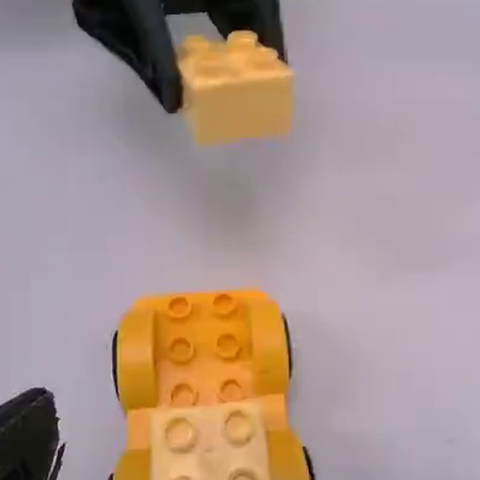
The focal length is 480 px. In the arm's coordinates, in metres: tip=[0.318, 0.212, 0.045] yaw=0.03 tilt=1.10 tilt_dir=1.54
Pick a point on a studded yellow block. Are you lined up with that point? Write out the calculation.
Studded yellow block: pixel (238, 83)
Going straight down, the gripper lands at: (265, 462)
Gap right in the image ≈ -0.014 m
Gap up in the image ≈ 0.090 m
Image right, in the arm's axes = (cos(yaw), sin(yaw)) = (cos(0.03), sin(0.03)) = (1.000, 0.030)
Image up, in the arm's axes = (-sin(yaw), cos(yaw)) = (-0.030, 1.000)
Move = gap right * image right + gap up * image up = -0.014 * (1.000, 0.030) + 0.090 * (-0.030, 1.000) = (-0.017, 0.090) m
Target = tip + move = (0.318, 0.212) + (-0.017, 0.090) = (0.301, 0.302) m
Length of the move = sqrt((-0.017)^2 + 0.090^2) = 0.092 m
Lined up (within 0.02 m)? 0.092 >= 0.02, so no
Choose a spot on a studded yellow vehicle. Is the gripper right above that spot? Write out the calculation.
Studded yellow vehicle: pixel (214, 454)
Going straight down, the gripper lands at: (265, 462)
Gap right in the image ≈ -0.014 m
Gap up in the image ≈ 0.002 m
Image right, in the arm's axes = (cos(yaw), sin(yaw)) = (cos(0.03), sin(0.03)) = (1.000, 0.030)
Image up, in the arm's axes = (-sin(yaw), cos(yaw)) = (-0.030, 1.000)
Move = gap right * image right + gap up * image up = -0.014 * (1.000, 0.030) + 0.002 * (-0.030, 1.000) = (-0.014, 0.002) m
Target = tip + move = (0.318, 0.212) + (-0.014, 0.002) = (0.304, 0.214) m
Length of the move = sqrt((-0.014)^2 + 0.002^2) = 0.014 m
Lined up (within 0.02 m)? 0.014 < 0.02, so yes
